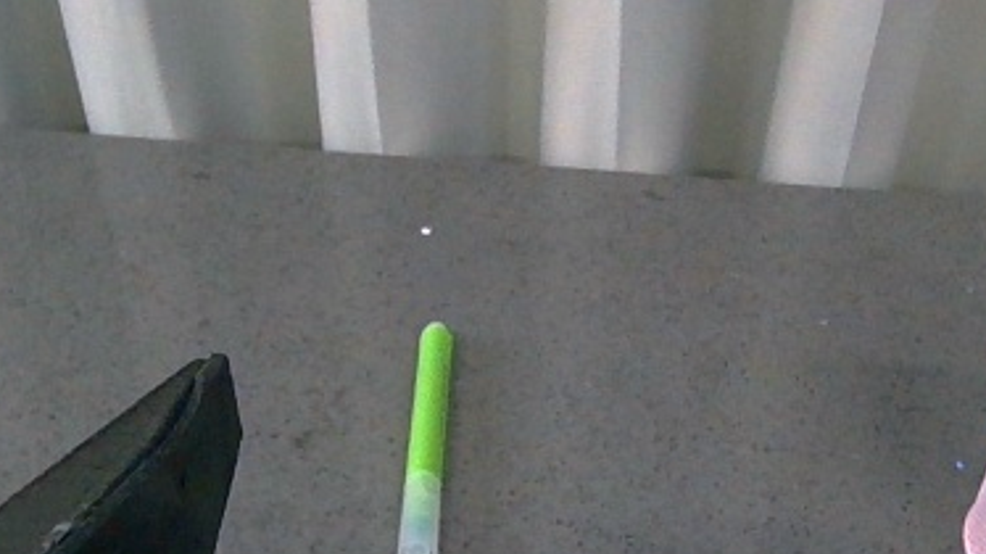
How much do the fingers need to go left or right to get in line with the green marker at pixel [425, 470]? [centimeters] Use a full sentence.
The side-to-side move that centers the gripper on the green marker at pixel [425, 470] is 6.4 cm to the left.
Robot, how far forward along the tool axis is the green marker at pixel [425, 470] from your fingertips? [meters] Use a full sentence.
In the pointing direction, the distance still to close between the jaws and the green marker at pixel [425, 470] is 0.246 m.
